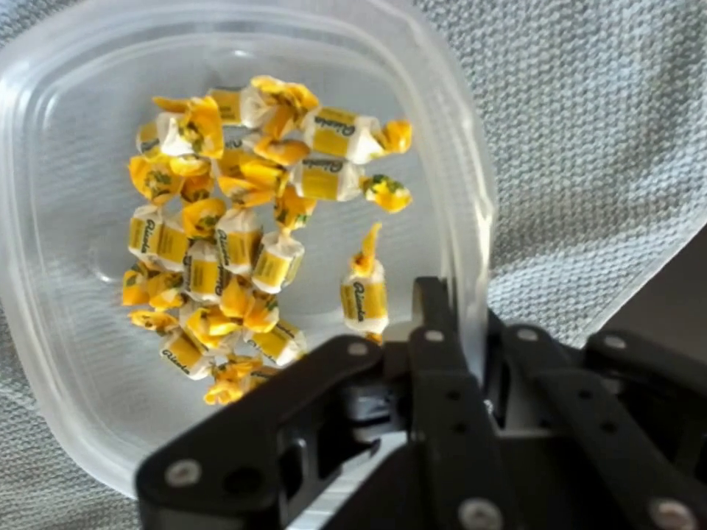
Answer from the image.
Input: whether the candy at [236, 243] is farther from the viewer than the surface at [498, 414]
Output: Yes.
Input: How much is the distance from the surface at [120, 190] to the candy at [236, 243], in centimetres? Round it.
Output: Approx. 10 cm.
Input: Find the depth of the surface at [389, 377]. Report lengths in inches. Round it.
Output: Approx. 5 in.
